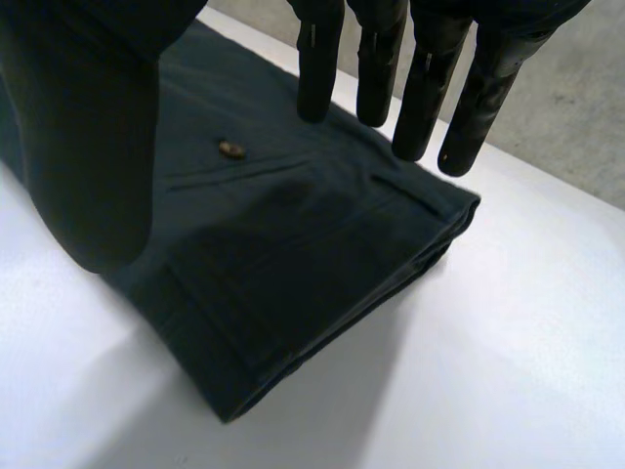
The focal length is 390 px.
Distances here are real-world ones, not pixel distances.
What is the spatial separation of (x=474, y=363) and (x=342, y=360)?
0.257ft

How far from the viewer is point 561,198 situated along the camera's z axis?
1.771 feet

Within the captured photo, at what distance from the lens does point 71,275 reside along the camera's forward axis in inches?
6.35

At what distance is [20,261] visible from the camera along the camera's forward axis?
6.23 inches

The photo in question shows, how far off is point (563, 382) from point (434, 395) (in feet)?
0.315

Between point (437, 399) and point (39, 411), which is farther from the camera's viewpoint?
point (437, 399)

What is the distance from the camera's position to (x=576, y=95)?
1.930ft

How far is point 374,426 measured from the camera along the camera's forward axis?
0.509ft

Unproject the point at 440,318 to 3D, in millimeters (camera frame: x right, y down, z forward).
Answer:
(76, 50, 222)

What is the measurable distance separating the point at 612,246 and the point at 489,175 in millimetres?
162

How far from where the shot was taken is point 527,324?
249 millimetres

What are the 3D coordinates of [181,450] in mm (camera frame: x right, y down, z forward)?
(-42, 72, 125)

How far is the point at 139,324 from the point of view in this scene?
15.5 cm

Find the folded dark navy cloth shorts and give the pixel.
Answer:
[294,253]

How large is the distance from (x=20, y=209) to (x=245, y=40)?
1.851 ft

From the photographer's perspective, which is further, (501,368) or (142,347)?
(501,368)

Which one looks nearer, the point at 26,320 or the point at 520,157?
the point at 26,320

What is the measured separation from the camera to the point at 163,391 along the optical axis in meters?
0.138

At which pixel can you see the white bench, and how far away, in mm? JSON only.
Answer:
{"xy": [508, 342], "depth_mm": 227}
